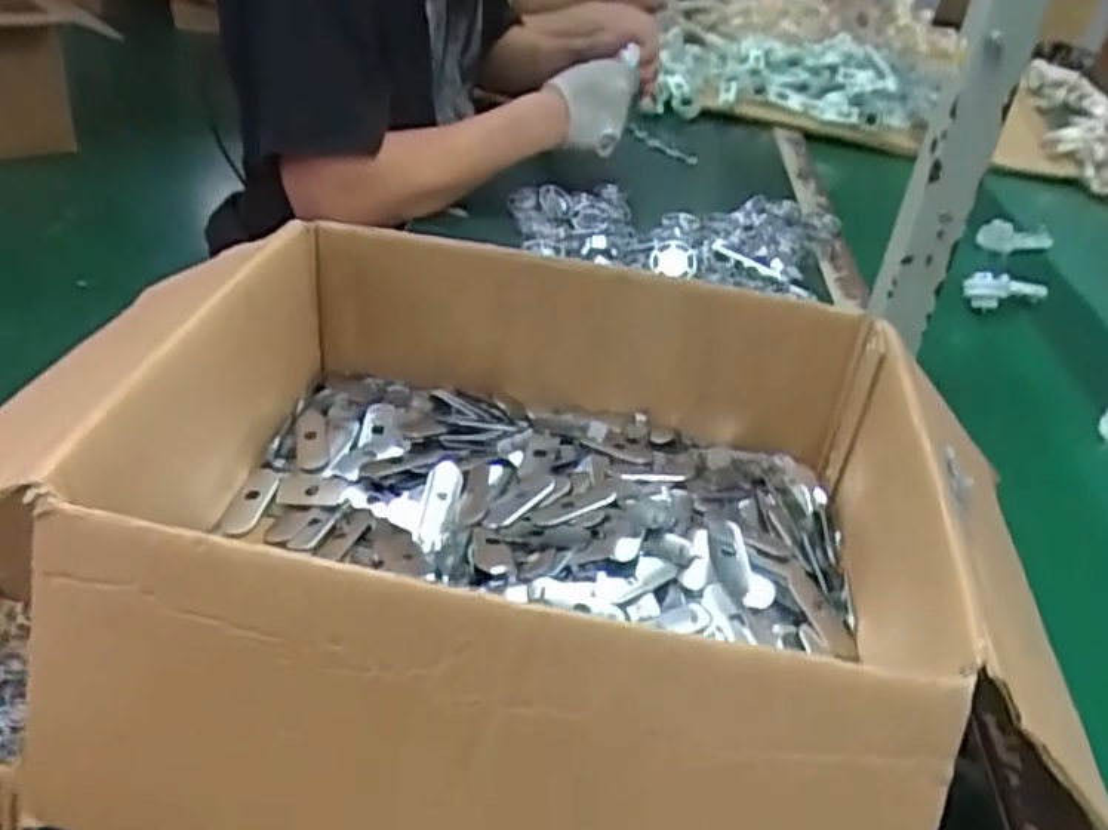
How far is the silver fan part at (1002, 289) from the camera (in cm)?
86.6
